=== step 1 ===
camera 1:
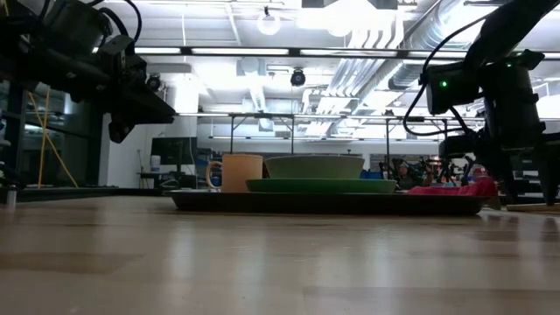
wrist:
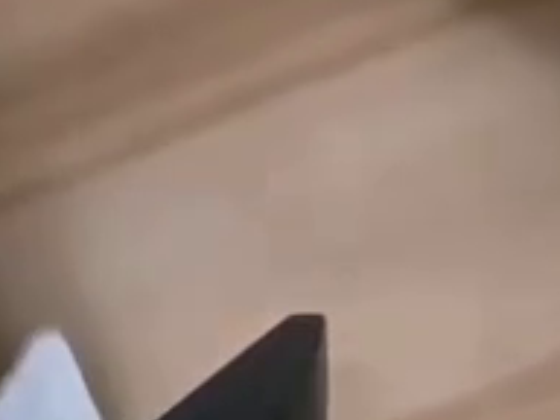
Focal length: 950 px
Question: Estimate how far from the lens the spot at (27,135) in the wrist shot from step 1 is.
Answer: About 4.2 in from the camera.

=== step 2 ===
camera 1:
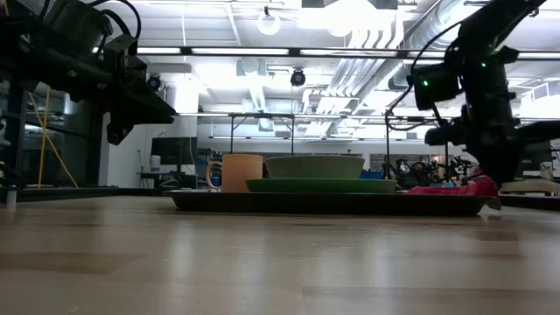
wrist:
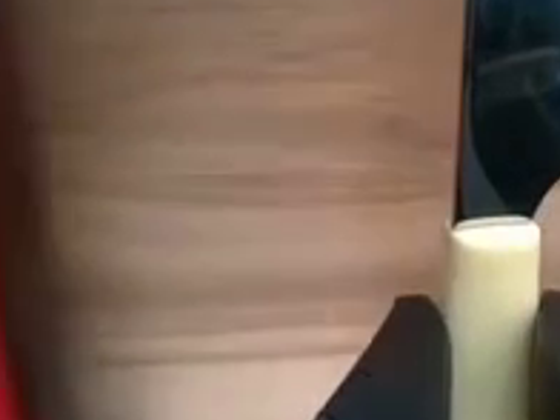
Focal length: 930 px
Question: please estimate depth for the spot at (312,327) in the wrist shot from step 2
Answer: It's roughly 5.5 in from the lens.

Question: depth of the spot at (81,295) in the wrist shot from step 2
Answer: The camera is 5.5 in from the spot at (81,295) in the wrist shot from step 2.

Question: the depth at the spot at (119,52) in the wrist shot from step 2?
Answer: 4.9 in, roughly.

